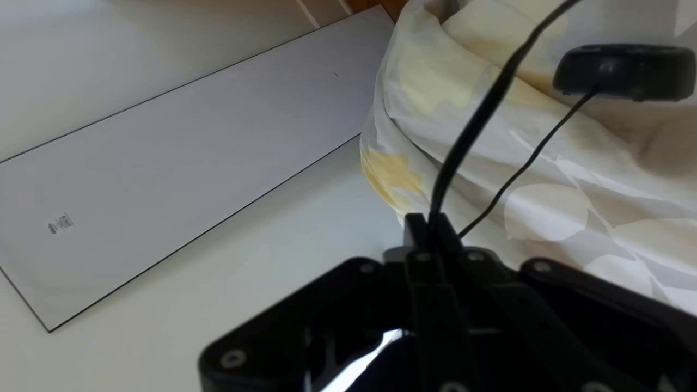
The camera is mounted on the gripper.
### Which lies at the greater depth: pixel (224,138) or pixel (12,277)?
pixel (224,138)

### In this image, is pixel (479,232) over 400 mm away from the camera?
yep

### Is pixel (206,24) less than 560 mm out from the lens?
nope

### Ranking pixel (108,203) and pixel (532,275) by distance from the camera, which comes out farther?
pixel (108,203)

### At what distance from the camera does pixel (284,240) appear (mm)?
1050 mm

### Find the distance between pixel (206,24) and pixel (284,240). (in mm)
662 mm

### Can you measure pixel (224,138) to pixel (479,232) (mm)?
719 mm

### If you stretched a string from pixel (12,277) straight to pixel (108,203), how long would it be (mm)?
216 mm

